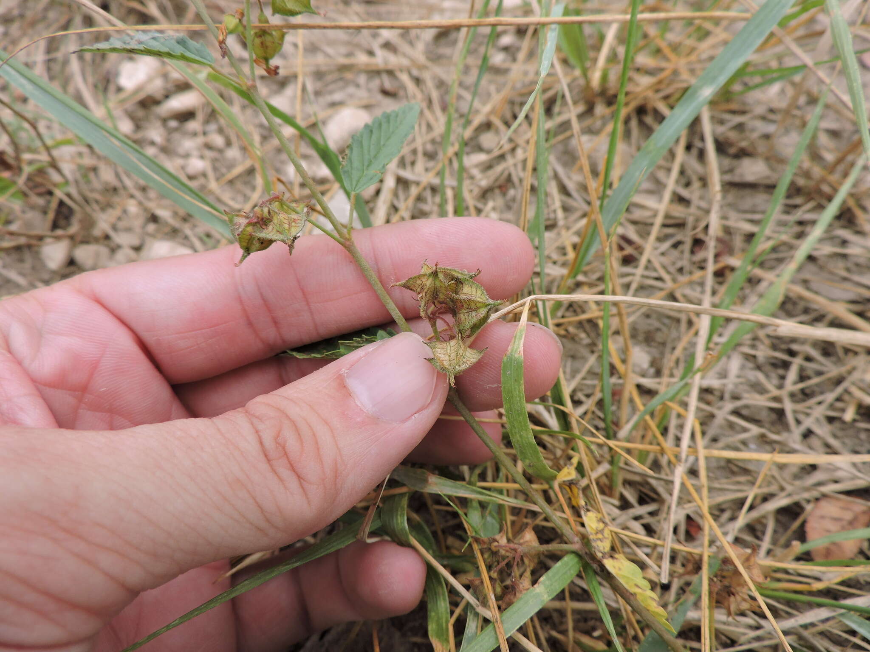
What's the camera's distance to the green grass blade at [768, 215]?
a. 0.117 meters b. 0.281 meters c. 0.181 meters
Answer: a
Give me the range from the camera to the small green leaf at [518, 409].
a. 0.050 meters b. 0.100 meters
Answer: b
